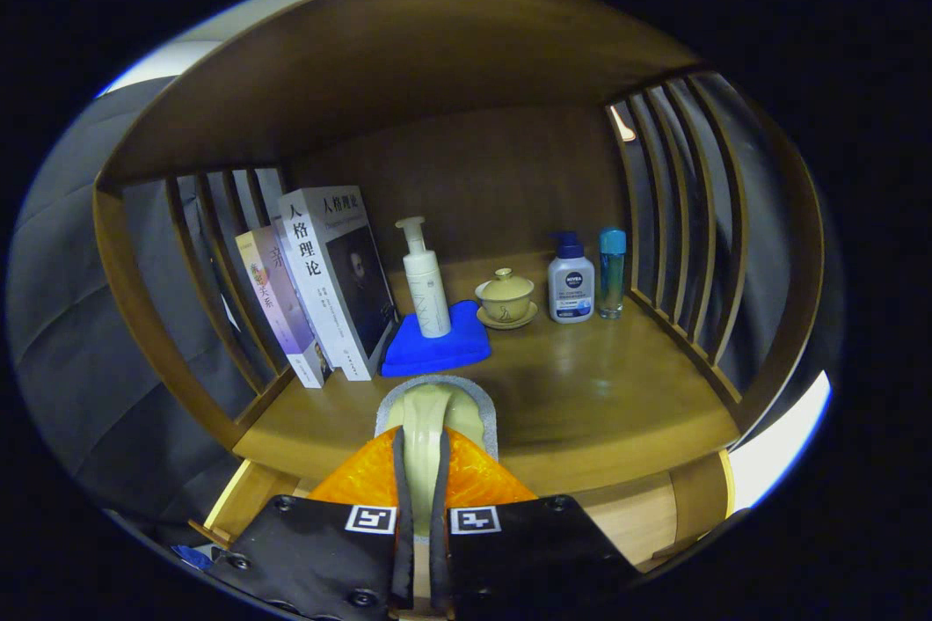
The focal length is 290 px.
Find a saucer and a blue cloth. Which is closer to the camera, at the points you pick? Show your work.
Saucer: pixel (532, 311), depth ≈ 38.0 cm
Blue cloth: pixel (418, 355), depth ≈ 33.4 cm
Depths: 33.4 < 38.0
Answer: blue cloth
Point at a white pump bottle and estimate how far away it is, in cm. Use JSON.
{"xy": [423, 272], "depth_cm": 34.2}
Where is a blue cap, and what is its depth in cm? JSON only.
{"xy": [610, 237], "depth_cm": 28.5}
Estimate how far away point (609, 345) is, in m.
0.292
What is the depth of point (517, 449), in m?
0.203
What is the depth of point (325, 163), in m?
0.380
